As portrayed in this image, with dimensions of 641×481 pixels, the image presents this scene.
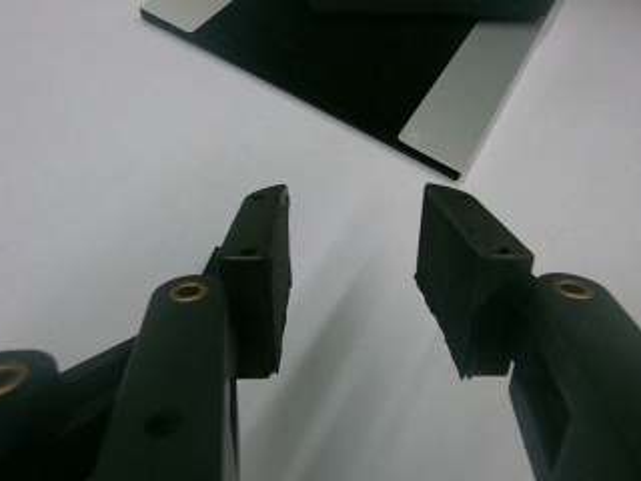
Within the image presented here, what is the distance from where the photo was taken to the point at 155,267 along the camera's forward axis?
141mm

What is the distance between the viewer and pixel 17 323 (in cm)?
12.8

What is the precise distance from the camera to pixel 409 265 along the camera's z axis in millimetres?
151

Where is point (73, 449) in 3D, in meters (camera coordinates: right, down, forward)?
(-0.034, 0.028, 0.059)

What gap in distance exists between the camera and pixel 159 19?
0.200 m

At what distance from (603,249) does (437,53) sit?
0.117 meters

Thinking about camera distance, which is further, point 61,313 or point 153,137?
point 153,137

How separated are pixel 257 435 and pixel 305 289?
46 millimetres

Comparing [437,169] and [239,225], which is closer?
[239,225]

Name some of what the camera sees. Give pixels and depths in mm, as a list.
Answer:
- plate [385,69]: 198 mm

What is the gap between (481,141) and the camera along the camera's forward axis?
0.184 meters

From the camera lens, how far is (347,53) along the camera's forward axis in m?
0.201

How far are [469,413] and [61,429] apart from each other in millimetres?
109

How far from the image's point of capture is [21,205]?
0.484ft

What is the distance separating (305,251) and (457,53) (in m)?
0.135

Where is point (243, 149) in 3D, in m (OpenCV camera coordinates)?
(-0.030, -0.035, 0.169)

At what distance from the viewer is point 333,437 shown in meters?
0.122

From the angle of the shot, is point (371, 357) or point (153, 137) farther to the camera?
point (153, 137)
